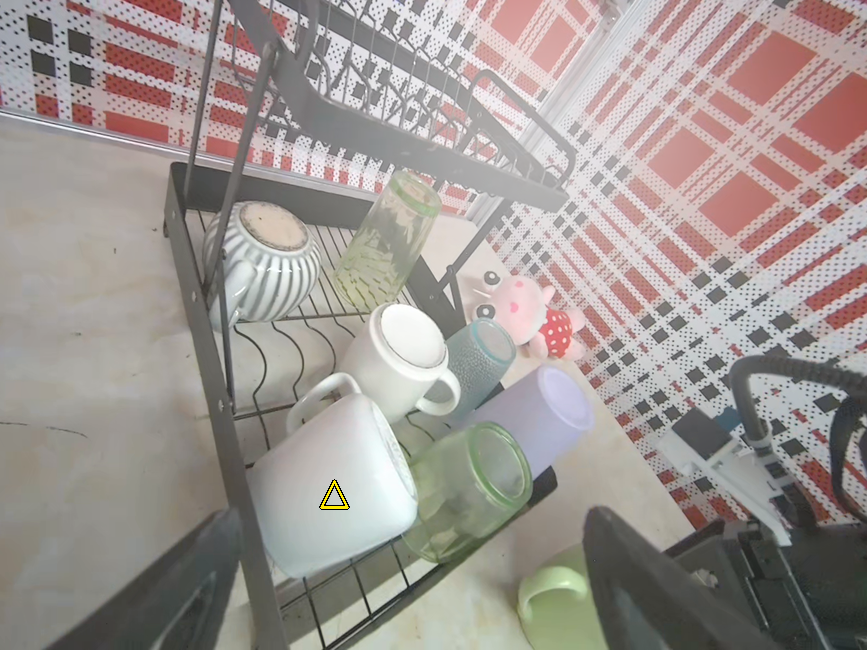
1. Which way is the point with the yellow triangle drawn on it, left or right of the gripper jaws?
left
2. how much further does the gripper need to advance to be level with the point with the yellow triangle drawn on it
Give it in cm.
8.5
